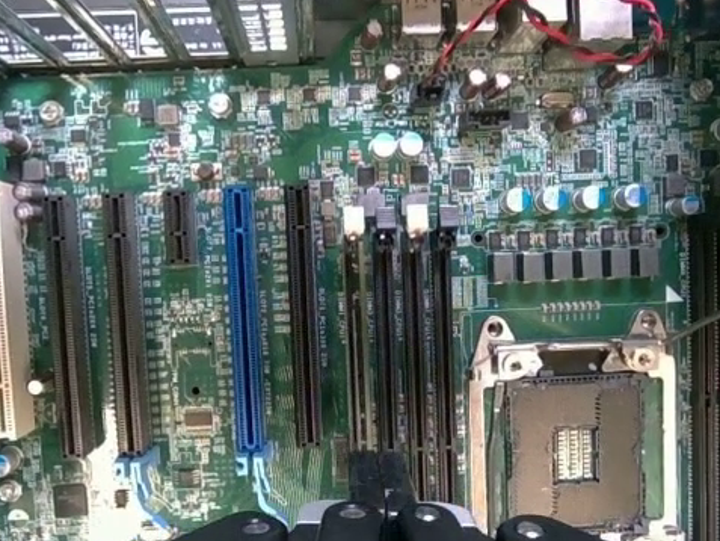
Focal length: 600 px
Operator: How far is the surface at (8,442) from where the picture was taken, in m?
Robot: roughly 0.200 meters
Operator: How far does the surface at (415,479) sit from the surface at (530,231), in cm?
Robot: roughly 9.8 centimeters
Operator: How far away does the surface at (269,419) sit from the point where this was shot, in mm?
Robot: roughly 209 millimeters
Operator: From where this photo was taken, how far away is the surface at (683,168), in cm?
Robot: roughly 22.2 centimeters
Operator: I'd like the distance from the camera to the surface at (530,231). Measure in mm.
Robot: roughly 216 millimeters
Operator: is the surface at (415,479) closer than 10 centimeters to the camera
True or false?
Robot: false
